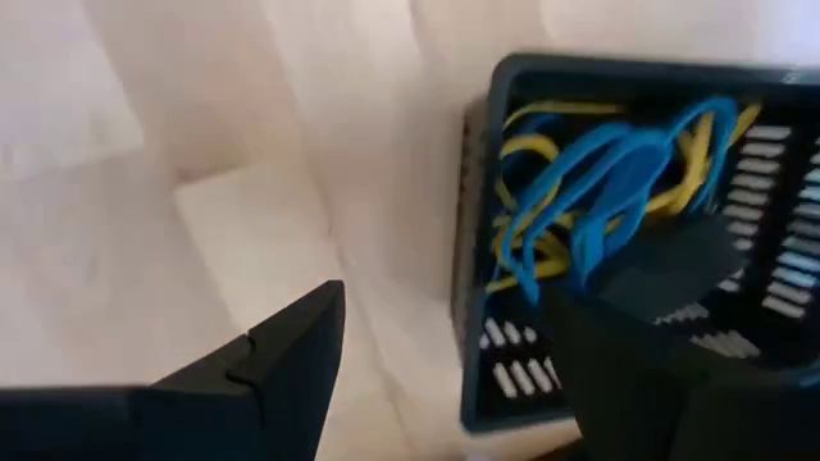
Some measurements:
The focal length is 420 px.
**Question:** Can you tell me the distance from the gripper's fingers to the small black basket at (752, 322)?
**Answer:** 15.9 cm

